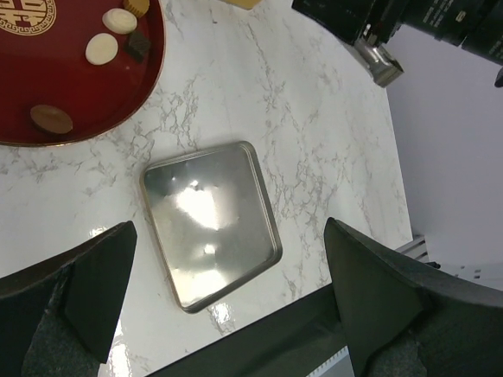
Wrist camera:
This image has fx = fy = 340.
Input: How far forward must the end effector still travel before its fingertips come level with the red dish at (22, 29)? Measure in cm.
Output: 24.4
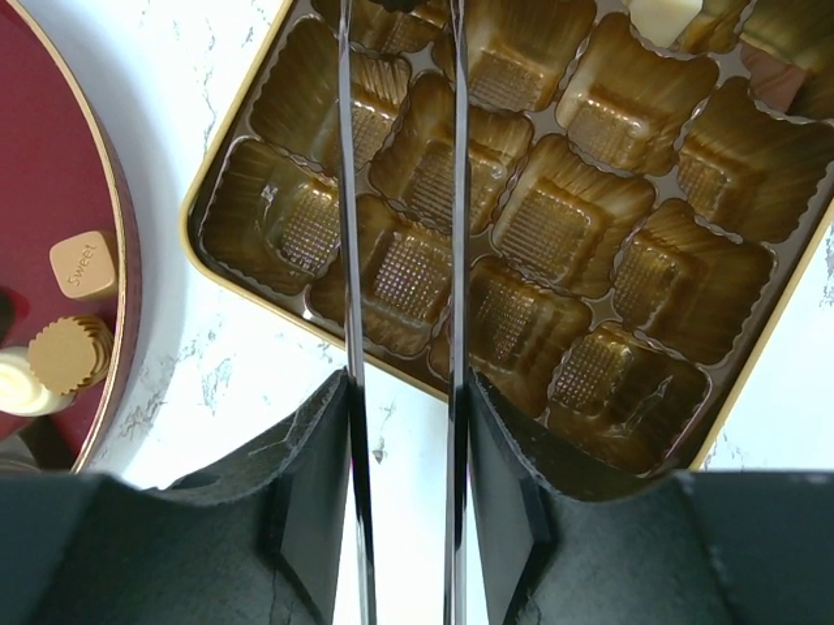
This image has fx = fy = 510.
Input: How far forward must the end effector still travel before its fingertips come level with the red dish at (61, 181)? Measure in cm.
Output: 10.2
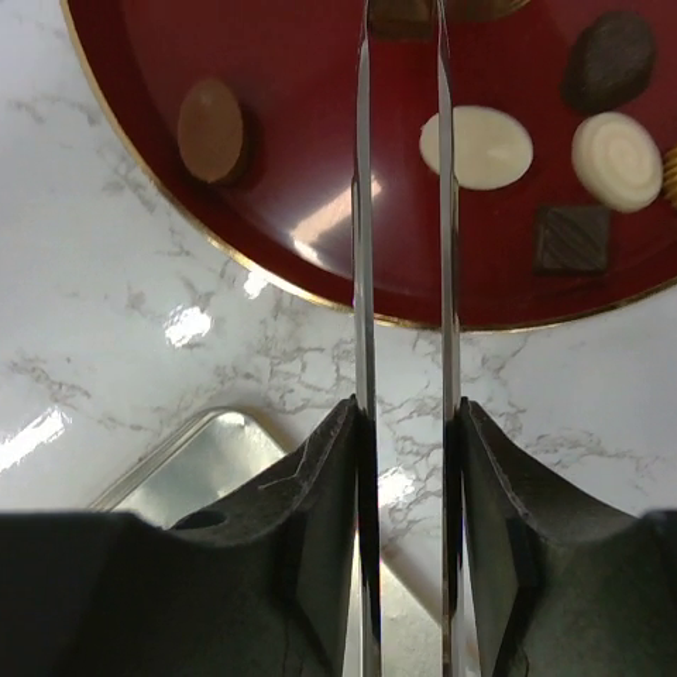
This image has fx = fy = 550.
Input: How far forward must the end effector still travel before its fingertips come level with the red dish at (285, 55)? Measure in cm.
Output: 14.1
